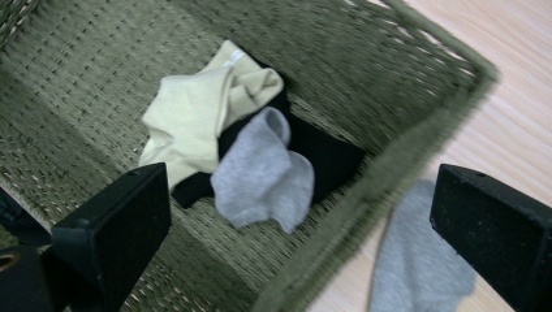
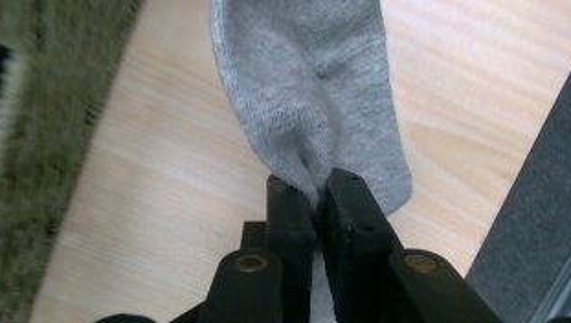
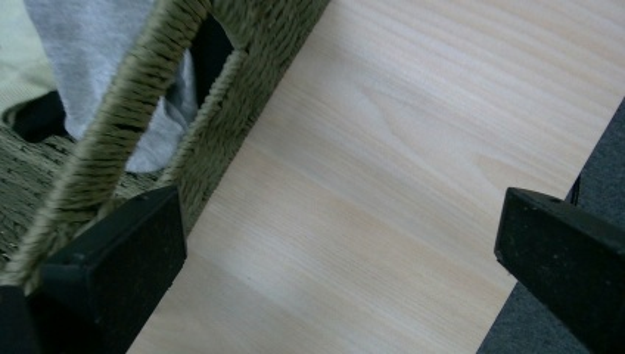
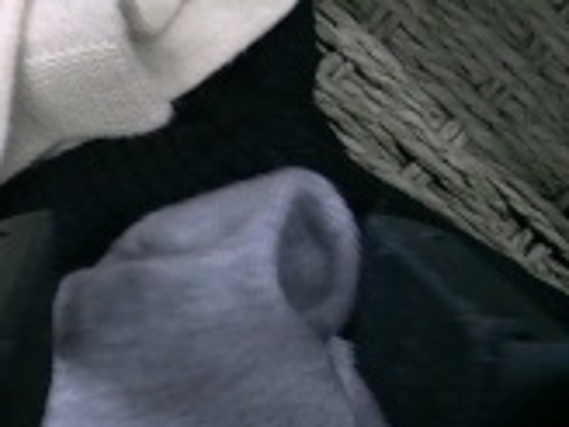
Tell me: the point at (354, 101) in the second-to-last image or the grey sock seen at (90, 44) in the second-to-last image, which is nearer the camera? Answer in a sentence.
The grey sock seen at (90, 44) in the second-to-last image is closest.
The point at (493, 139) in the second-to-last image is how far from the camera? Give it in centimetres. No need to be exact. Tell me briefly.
About 20 centimeters from the camera.
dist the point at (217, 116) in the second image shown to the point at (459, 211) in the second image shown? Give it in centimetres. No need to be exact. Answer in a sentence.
It comes to 13 centimeters.
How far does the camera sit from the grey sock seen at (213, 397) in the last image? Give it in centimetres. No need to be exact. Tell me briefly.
Estimated at 10 centimeters.
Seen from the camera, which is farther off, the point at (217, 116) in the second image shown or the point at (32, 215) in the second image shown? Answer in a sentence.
The point at (217, 116) in the second image shown is the farther one.
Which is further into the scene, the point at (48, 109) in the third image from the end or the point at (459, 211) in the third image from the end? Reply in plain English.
The point at (459, 211) in the third image from the end.
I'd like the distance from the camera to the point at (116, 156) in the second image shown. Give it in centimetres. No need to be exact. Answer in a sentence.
That's 19 centimeters.
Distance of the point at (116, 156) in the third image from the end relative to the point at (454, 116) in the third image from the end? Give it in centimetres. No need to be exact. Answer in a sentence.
I'd say 16 centimeters.
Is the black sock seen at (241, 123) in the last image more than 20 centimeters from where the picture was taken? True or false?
False.
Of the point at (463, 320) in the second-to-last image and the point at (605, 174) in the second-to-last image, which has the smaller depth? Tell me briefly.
The point at (463, 320) in the second-to-last image, it seems.
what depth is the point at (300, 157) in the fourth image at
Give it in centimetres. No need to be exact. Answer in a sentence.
The depth is 11 centimeters.
